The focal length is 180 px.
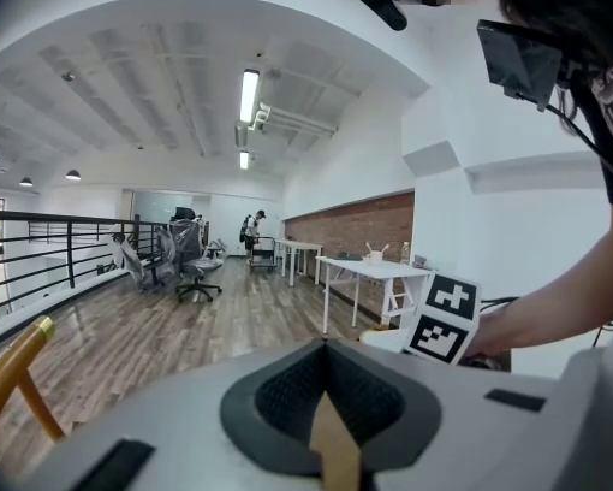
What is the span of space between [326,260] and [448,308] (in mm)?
1314

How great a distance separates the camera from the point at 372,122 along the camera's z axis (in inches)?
75.06

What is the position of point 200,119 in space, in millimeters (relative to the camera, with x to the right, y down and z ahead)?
(-2548, -2917, 3527)

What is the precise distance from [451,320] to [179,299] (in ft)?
8.862

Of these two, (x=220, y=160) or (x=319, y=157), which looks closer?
(x=319, y=157)

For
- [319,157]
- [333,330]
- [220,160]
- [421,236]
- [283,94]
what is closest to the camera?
[421,236]

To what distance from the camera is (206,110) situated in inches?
126.97

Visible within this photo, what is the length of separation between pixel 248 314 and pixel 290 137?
3821 mm

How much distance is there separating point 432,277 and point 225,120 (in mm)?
5013

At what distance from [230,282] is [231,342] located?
1923mm

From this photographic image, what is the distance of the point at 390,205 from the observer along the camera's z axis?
5.903ft

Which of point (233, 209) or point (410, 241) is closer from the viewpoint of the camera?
point (410, 241)

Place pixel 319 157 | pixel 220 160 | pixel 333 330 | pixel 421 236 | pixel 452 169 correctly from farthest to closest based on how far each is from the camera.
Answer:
pixel 220 160 > pixel 319 157 > pixel 333 330 > pixel 421 236 > pixel 452 169

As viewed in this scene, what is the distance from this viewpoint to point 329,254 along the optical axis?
3111 millimetres

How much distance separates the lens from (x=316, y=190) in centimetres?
348.4

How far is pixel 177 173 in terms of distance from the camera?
4944mm

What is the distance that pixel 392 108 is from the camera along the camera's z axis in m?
1.575

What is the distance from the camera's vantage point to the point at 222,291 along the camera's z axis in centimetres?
260.8

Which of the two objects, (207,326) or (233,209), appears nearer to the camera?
(207,326)

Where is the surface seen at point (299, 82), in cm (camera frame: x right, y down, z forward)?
(-17.1, -254.0, 230.2)

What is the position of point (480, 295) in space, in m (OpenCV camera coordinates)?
(0.185, 0.054, 0.140)

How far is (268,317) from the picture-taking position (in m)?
1.946

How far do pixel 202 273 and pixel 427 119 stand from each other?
2.712 meters
